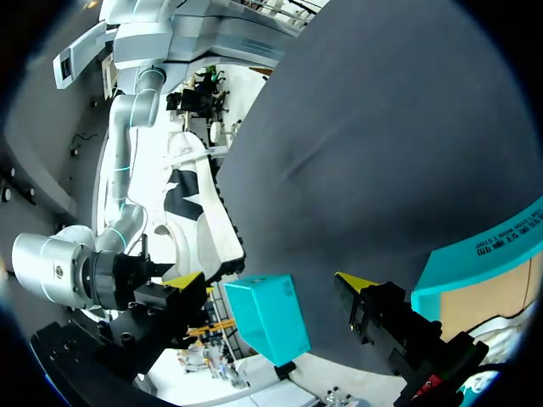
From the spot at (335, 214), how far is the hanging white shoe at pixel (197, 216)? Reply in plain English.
The spot at (335, 214) and the hanging white shoe at pixel (197, 216) sit about 28.6 centimeters from each other.
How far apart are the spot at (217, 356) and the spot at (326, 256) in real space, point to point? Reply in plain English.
The real-world distance between the spot at (217, 356) and the spot at (326, 256) is approximately 333.5 centimeters.
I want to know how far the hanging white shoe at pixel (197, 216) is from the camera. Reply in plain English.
The estimated depth of the hanging white shoe at pixel (197, 216) from the camera is 22.8 centimeters.
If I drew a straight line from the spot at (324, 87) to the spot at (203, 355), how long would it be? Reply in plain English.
The actual distance between the spot at (324, 87) and the spot at (203, 355) is close to 375.1 centimeters.
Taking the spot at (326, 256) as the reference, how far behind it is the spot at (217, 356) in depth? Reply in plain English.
Along the depth axis, the spot at (217, 356) lies beyond the spot at (326, 256) by 187.0 centimeters.
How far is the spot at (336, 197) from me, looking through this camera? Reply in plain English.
Measured from the camera, the spot at (336, 197) is 37.2 centimeters away.
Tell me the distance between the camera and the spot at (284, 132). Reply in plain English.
Measured from the camera, the spot at (284, 132) is 49.8 centimeters away.
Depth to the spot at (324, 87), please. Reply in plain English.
Relative to the camera, the spot at (324, 87) sits at a depth of 34.5 centimeters.
